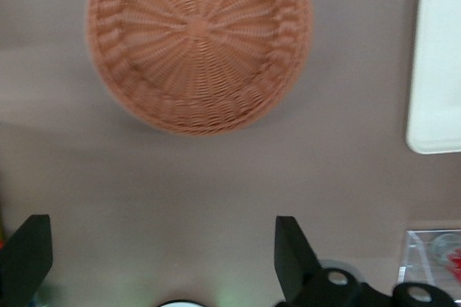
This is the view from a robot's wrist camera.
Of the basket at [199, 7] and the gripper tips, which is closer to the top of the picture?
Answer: The basket at [199, 7]
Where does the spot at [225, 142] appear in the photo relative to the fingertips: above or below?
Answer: Above
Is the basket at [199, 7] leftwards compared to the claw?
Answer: No
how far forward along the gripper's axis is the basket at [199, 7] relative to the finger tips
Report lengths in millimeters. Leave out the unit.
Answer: 386
